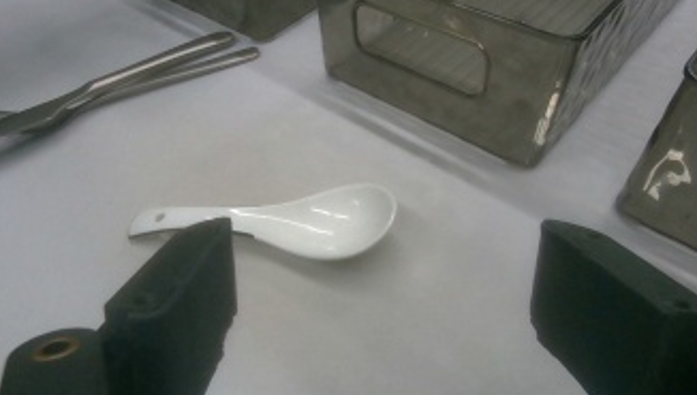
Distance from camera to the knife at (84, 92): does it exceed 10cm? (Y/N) Y
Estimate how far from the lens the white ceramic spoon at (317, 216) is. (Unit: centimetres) 22.0cm
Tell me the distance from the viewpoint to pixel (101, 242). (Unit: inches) 9.1in
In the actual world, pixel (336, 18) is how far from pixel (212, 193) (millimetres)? 122mm
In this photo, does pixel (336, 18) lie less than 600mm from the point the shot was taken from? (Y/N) Y
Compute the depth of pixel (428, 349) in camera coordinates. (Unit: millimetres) 185mm
